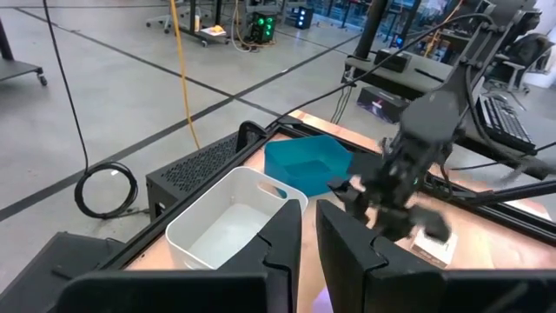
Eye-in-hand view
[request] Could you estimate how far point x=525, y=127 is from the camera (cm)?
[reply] About 95.2 cm
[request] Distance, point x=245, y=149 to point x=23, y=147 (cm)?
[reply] About 187.2 cm
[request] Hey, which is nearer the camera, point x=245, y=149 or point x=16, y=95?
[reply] Point x=245, y=149
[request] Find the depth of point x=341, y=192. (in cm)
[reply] About 43.6 cm
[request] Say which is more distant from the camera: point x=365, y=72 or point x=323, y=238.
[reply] Point x=365, y=72
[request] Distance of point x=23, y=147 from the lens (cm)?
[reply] About 174.1 cm
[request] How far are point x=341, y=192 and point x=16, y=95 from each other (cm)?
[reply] About 281.7 cm
